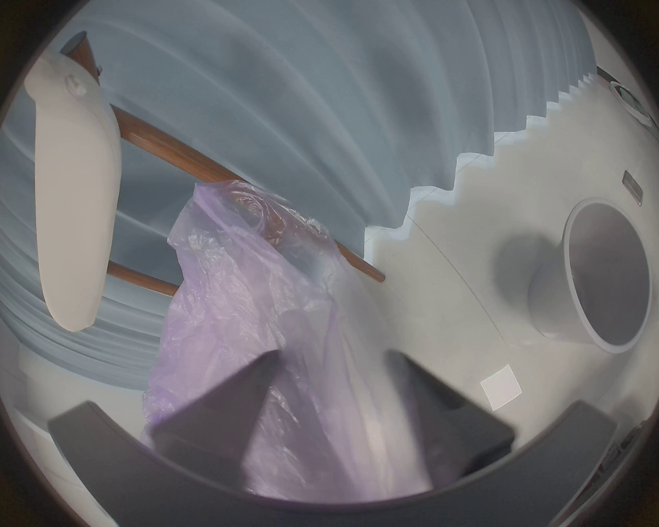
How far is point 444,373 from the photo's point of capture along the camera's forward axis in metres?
0.33

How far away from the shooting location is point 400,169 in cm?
43.3

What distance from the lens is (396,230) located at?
0.55 m

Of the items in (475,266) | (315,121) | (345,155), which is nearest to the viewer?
(315,121)

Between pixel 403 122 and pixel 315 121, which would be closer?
pixel 315 121

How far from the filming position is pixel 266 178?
29.7cm

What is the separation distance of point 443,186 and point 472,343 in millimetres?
421

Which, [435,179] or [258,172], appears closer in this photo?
[258,172]

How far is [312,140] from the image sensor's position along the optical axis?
27.6cm

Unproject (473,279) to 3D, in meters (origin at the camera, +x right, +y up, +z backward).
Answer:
(0.363, -0.039, -0.372)

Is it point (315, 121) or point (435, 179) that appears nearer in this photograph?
point (315, 121)

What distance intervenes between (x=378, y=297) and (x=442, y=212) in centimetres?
33.0

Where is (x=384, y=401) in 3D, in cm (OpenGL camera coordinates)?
(14.1, -35.7, -37.5)

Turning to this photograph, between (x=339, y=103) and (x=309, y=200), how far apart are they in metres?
0.20

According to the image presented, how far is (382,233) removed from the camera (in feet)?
1.89

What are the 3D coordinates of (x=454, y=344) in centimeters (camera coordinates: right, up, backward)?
(29.7, -19.2, -34.5)

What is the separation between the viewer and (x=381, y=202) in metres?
0.42

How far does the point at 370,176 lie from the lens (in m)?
0.35

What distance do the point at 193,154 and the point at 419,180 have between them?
20.50 inches

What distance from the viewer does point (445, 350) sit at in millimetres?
353

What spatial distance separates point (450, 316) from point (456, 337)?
5.4 cm

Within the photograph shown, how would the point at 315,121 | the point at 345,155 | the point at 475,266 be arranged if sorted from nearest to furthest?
1. the point at 315,121
2. the point at 345,155
3. the point at 475,266

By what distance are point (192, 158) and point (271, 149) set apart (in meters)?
0.20
